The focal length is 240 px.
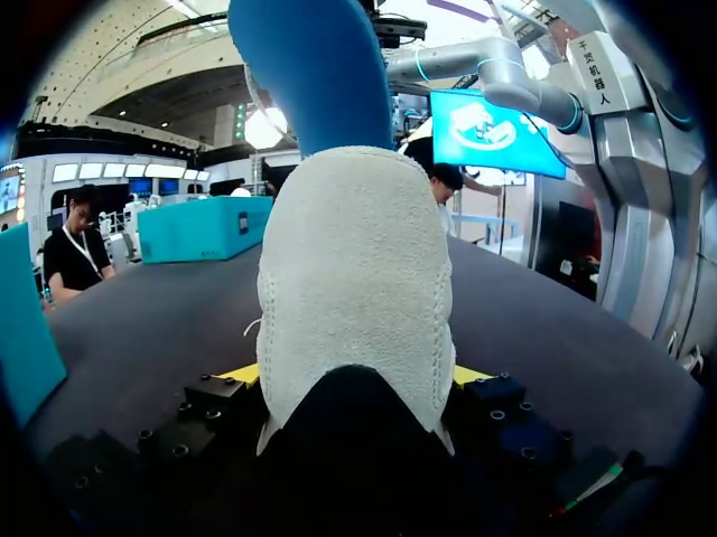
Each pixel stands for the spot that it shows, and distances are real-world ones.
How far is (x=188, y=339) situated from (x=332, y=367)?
0.609ft

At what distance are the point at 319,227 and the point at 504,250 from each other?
6.912 feet

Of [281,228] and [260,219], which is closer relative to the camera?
[281,228]

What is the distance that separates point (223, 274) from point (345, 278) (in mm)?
371

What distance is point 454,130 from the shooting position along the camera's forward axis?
4.576ft

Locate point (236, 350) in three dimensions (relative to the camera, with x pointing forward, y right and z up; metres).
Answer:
(0.167, -0.097, -0.062)

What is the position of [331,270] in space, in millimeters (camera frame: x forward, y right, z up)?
(69, -8, 1)

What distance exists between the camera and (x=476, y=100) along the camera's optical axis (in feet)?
4.01

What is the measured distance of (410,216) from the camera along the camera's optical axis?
73mm

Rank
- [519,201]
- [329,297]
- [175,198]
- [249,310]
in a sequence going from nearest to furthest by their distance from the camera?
[329,297] < [249,310] < [519,201] < [175,198]

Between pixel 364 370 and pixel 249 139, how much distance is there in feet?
18.49

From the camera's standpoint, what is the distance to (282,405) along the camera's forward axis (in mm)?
68

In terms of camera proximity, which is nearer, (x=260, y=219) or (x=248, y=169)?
(x=260, y=219)

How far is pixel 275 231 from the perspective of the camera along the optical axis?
3.01 inches

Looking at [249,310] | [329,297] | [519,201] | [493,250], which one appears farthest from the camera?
[519,201]

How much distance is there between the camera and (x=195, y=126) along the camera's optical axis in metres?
4.22

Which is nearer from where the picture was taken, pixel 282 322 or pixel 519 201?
pixel 282 322

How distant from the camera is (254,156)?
15.762 ft

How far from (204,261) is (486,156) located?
1727 mm

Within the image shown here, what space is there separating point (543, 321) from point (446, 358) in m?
0.22

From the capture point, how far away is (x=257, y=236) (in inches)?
24.60

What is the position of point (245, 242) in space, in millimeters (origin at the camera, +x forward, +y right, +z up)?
(553, -281, 81)

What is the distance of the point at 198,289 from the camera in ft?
0.97
